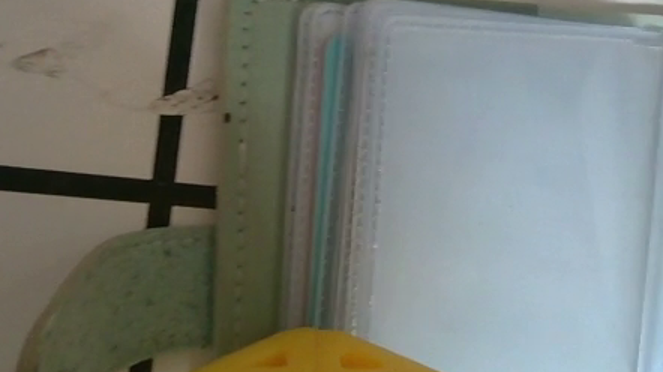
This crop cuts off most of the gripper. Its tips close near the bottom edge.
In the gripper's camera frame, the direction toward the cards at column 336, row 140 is up.
